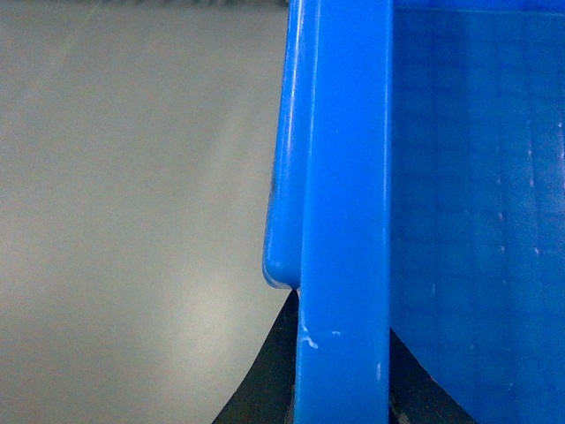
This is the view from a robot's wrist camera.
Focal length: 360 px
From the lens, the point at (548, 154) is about 23 centimetres away.
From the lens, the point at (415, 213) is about 22 centimetres away.
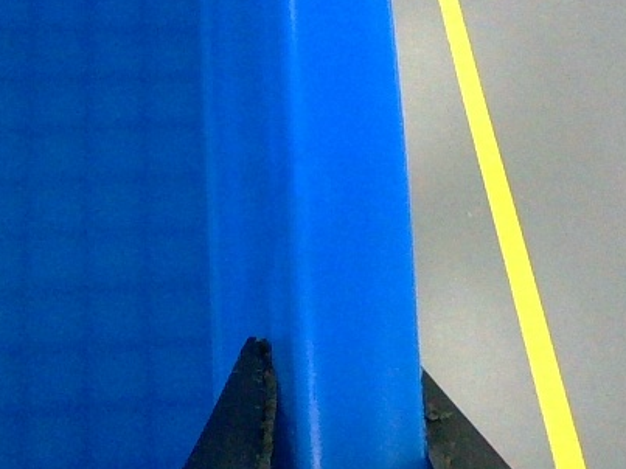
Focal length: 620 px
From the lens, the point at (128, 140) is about 23 centimetres away.
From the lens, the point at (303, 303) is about 8 centimetres away.
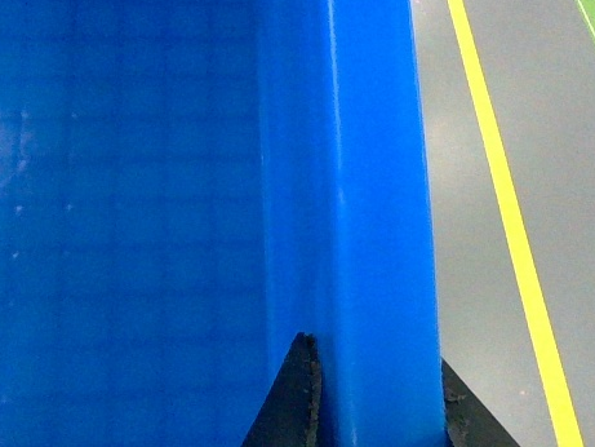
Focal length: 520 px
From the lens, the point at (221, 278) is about 23 centimetres away.
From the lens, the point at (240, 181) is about 24 centimetres away.
